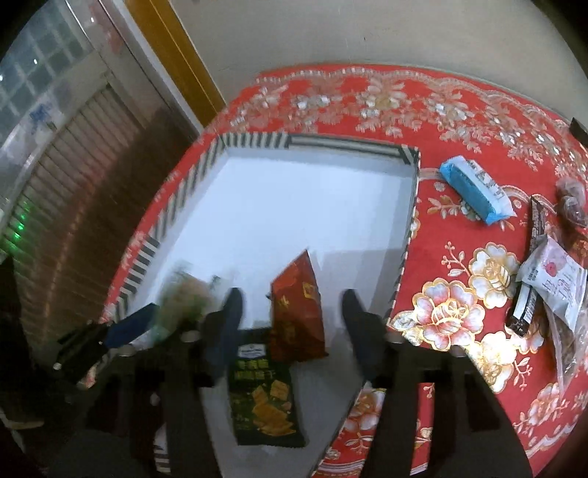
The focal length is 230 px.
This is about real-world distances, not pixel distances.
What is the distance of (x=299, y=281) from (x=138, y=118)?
531 millimetres

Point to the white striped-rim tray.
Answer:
(404, 235)

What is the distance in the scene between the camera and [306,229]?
0.629 feet

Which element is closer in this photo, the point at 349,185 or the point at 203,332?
the point at 203,332

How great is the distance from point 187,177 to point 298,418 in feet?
0.814

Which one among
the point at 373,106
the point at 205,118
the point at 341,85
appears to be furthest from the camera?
the point at 205,118

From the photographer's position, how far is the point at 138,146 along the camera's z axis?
405 mm

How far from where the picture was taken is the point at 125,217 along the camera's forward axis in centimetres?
41.8

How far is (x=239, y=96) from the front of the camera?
1.243ft

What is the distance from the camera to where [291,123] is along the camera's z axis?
0.913 ft

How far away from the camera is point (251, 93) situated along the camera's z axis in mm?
370

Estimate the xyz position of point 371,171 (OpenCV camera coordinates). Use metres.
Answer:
(0.075, -0.065, 0.197)

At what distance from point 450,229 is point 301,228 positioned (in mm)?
130

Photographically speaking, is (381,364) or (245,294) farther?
(245,294)

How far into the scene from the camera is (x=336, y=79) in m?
0.319

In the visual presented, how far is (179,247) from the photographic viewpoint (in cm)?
22.5

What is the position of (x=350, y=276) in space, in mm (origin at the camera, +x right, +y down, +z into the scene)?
(44, 27, 162)

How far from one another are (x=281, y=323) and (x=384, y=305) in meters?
0.074
